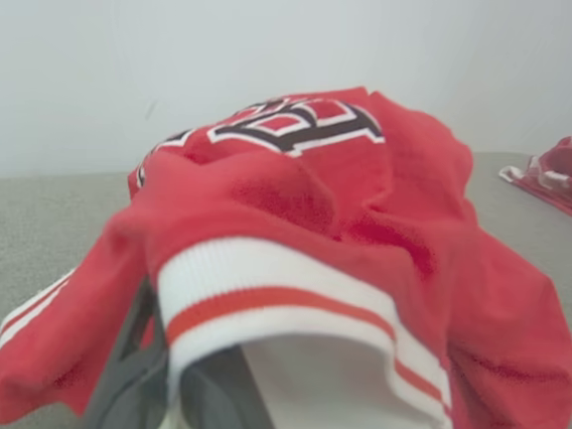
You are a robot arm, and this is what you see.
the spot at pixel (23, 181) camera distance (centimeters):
32
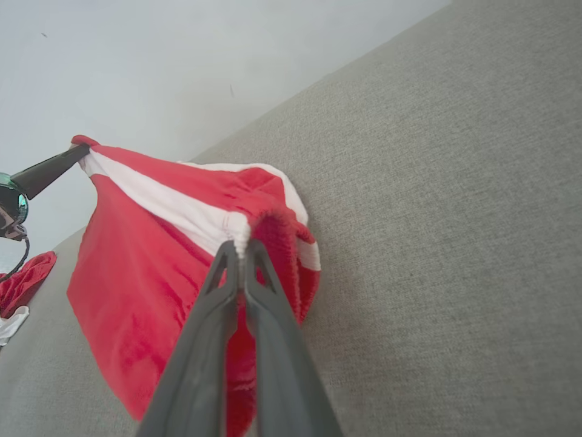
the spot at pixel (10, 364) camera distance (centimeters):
33
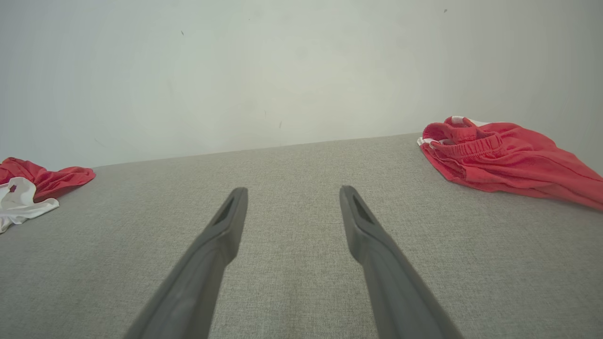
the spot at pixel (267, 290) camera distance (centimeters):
20
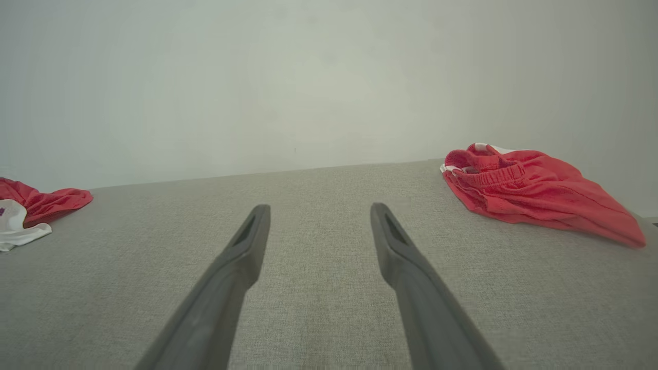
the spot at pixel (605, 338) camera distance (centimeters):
16
